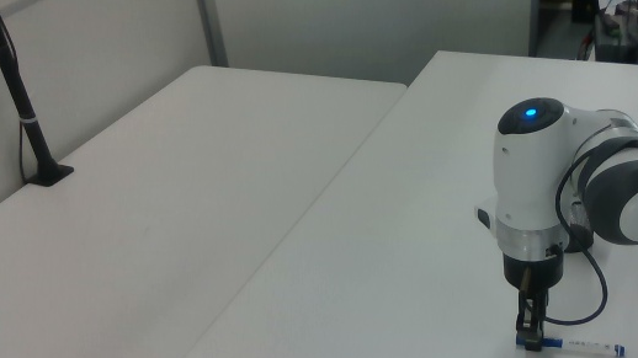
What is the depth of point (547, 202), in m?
0.84
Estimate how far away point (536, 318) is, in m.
0.98
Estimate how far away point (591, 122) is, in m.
0.82
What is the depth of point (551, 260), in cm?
90.5
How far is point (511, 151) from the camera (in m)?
0.80
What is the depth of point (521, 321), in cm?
93.9
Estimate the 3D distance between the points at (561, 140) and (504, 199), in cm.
9.6
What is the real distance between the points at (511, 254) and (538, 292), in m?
0.07
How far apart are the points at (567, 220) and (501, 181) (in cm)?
9.9
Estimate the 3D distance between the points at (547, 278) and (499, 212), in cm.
10.8
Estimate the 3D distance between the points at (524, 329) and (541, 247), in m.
0.12
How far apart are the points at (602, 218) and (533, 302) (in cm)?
19.3
